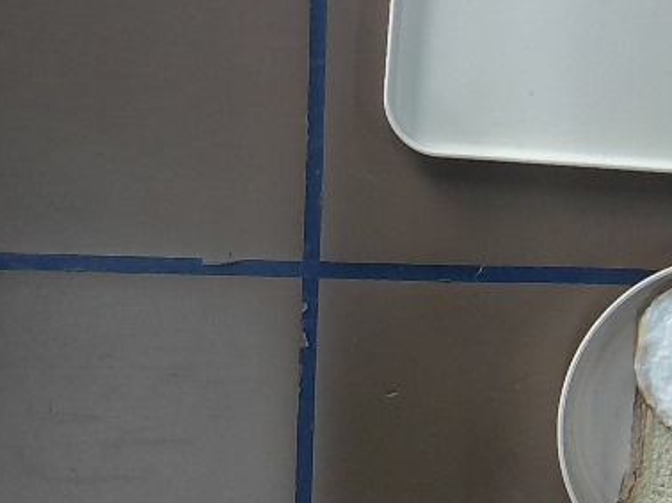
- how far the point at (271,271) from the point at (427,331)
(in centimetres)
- 9.9 cm
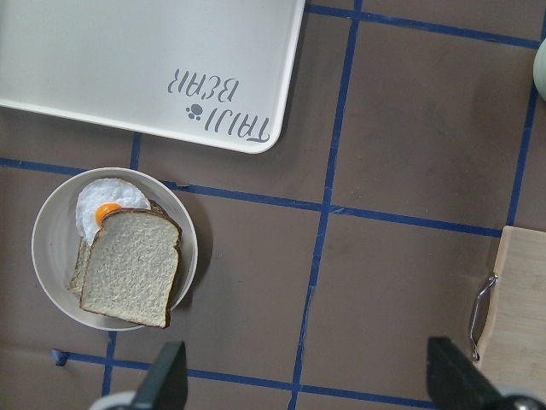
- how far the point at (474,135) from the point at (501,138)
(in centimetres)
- 3.4 cm
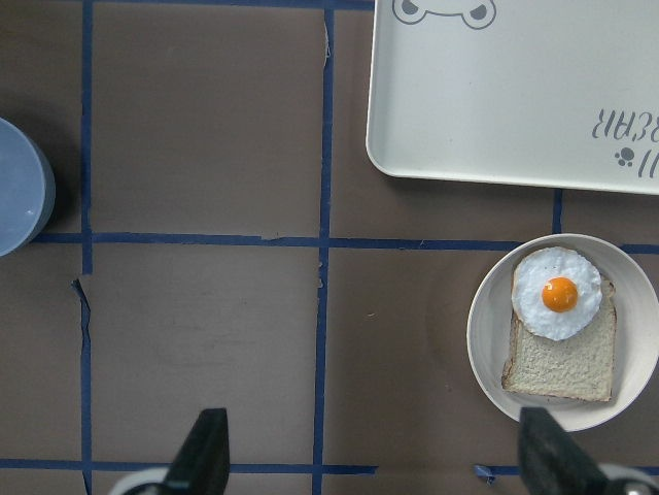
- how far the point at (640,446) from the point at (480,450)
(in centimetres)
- 17.2 cm
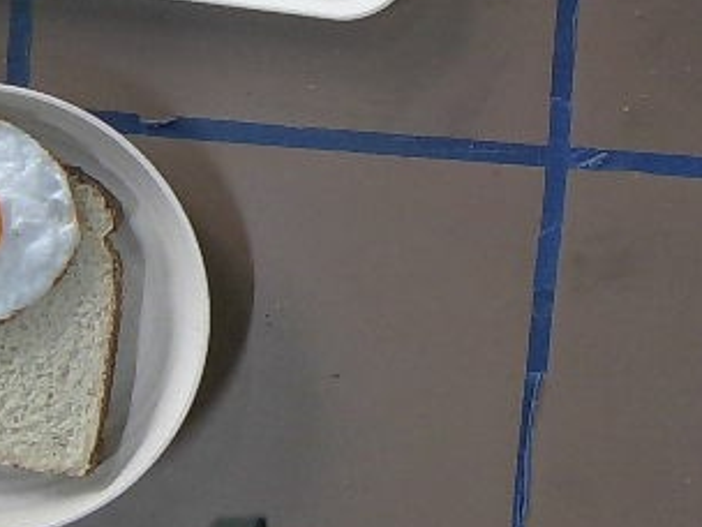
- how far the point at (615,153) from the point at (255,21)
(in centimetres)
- 17.3 cm
